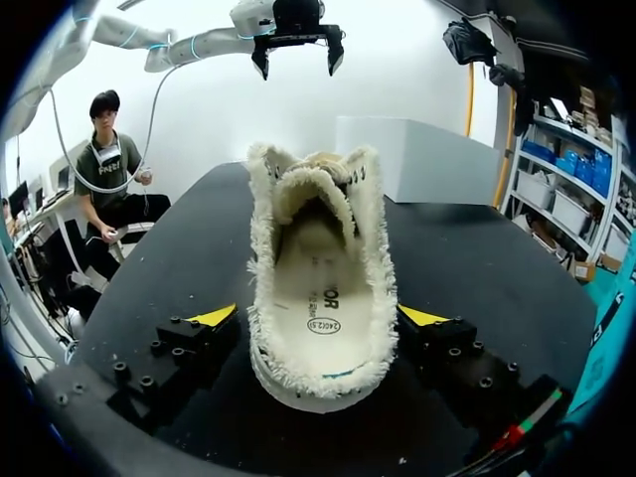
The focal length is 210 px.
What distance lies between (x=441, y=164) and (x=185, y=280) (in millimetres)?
401

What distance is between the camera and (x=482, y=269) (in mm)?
180

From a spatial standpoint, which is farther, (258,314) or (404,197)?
(404,197)

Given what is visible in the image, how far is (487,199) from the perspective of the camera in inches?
14.81

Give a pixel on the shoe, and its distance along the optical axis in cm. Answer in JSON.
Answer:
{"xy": [320, 299], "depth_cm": 11.9}

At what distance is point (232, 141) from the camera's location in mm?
1316

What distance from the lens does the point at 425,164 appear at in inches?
11.86

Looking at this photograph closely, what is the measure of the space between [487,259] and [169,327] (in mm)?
300

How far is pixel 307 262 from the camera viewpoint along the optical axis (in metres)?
0.15

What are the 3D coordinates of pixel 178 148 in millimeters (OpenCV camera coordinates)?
(-1090, -681, 1244)

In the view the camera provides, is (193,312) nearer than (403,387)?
No

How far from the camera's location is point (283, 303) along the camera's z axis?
4.45 inches

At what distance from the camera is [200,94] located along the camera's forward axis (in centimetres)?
106.4

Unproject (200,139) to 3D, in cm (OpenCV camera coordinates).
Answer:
(-88.5, -72.0, 125.2)

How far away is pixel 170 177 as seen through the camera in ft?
4.43

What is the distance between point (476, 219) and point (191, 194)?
54.1cm

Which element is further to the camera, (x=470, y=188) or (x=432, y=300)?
(x=470, y=188)

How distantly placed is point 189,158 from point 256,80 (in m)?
0.77
